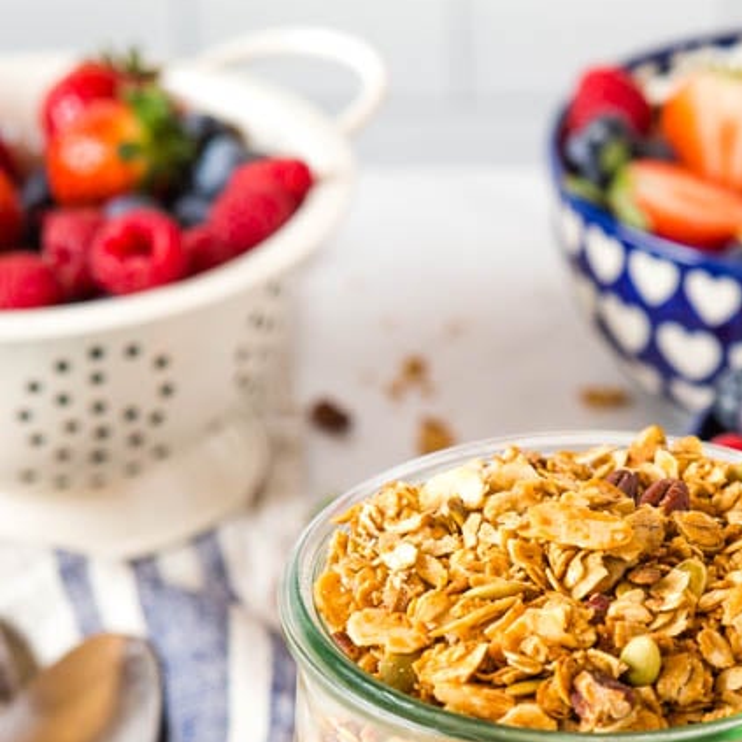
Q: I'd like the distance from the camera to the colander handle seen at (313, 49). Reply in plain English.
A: The camera sees the colander handle seen at (313, 49) at a depth of 83.5 centimeters.
